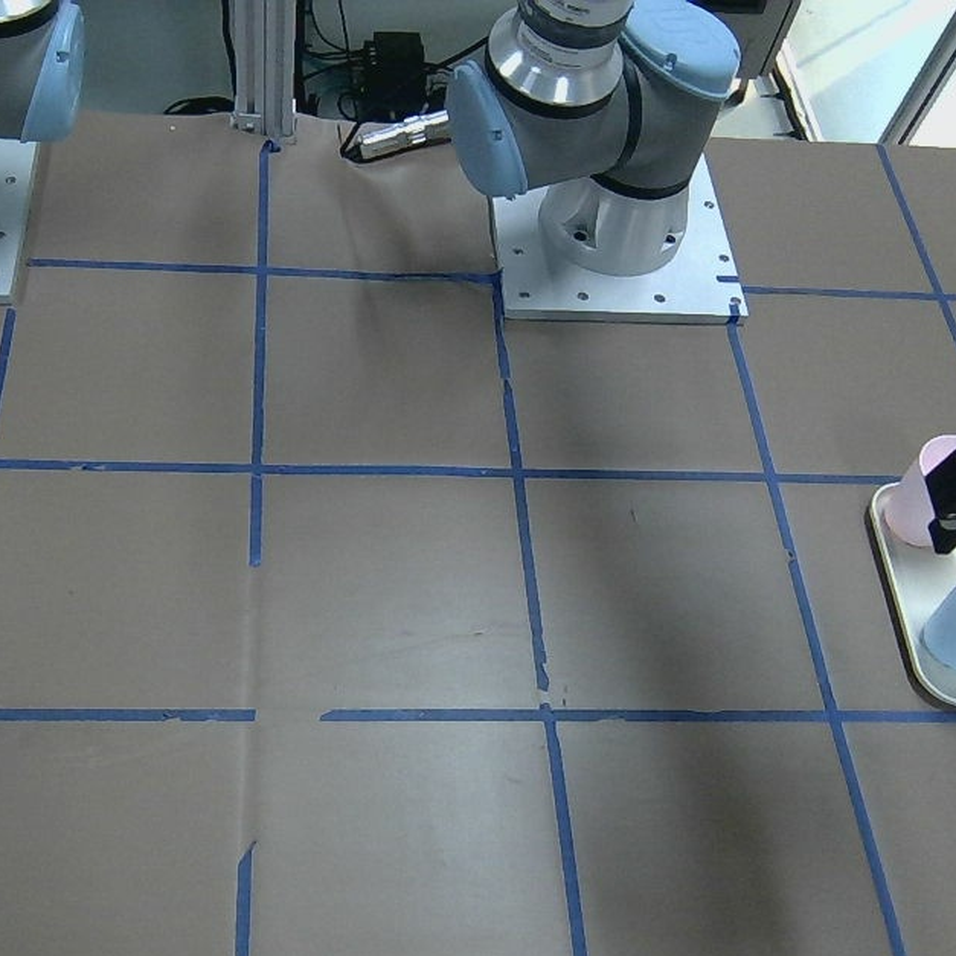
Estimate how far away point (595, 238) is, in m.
1.075
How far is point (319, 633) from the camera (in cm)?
89.4
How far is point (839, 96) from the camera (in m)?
2.537
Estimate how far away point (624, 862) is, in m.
0.810
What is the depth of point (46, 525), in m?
0.934
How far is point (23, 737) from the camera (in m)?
0.833
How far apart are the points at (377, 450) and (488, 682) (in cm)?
24.8
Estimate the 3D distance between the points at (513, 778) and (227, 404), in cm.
43.3
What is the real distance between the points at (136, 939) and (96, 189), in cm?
78.1
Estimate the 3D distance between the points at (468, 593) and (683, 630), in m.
0.187
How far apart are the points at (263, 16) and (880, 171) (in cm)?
72.0
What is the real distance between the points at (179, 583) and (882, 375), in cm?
72.2
